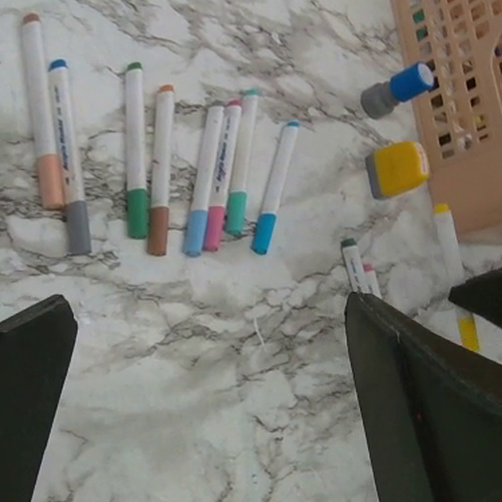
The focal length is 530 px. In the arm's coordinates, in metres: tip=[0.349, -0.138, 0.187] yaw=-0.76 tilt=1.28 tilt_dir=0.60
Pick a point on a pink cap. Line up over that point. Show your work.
Pink cap: at (218, 212)
Spot straight below the gripper: (35, 361)
Error right in the picture ≈ 0.110 m
Error up in the picture ≈ 0.108 m
Picture right, in the arm's axes = (cos(yaw), sin(yaw)) = (cos(-0.76), sin(-0.76)) = (0.725, -0.689)
Picture up, in the arm's axes = (-sin(yaw), cos(yaw)) = (0.689, 0.725)
Move = error right * picture right + error up * picture up = 0.110 * (0.725, -0.689) + 0.108 * (0.689, 0.725) = (0.154, 0.003) m
New position = tip + move = (0.349, -0.138) + (0.154, 0.003) = (0.503, -0.135) m
Length of the move = sqrt(0.154^2 + 0.003^2) = 0.154 m
Lined up already (within 0.02 m)? 0.154 >= 0.02, so no
